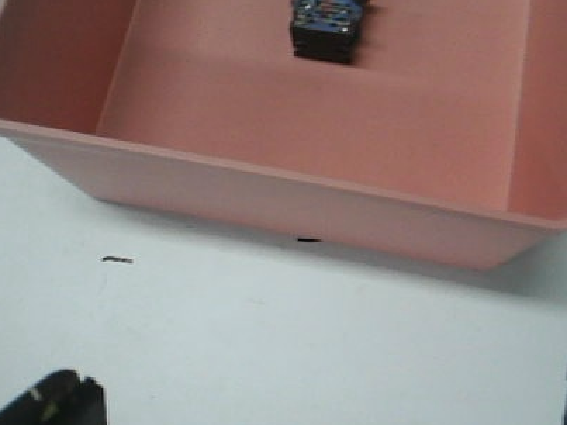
Prompt: distance the pink bin seen at (294,193) and pixel (372,415)
Give it in inches.
Response: 5in.

Prompt: What depth would a depth sensor at the camera report for pixel (463,239) in inches?
Response: 11in.

Prompt: in the picture how much farther away pixel (372,415) is than the pink bin seen at (294,193)
Give it in inches.
Response: 2in.

Prompt: Is pixel (251,282) in excess of 30in from the lens?
Response: Nope.

